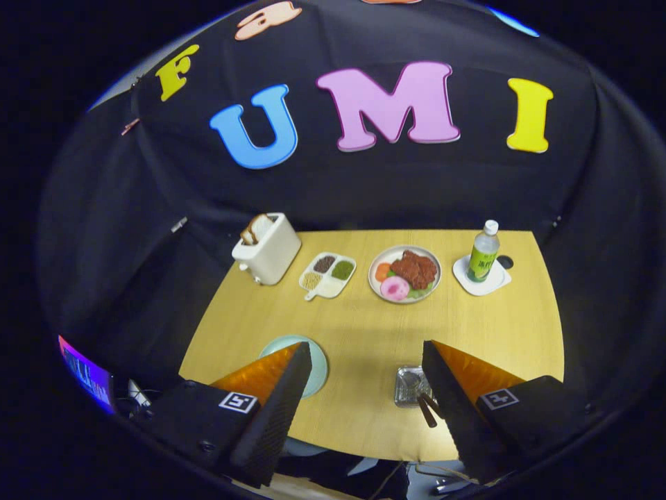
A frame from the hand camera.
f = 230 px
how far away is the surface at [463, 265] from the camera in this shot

0.555 m

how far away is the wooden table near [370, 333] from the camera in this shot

0.518 m

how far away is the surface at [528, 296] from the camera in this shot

0.409 m

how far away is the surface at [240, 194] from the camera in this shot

0.889 m

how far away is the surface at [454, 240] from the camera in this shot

0.659 m

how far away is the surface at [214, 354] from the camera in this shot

0.608 m

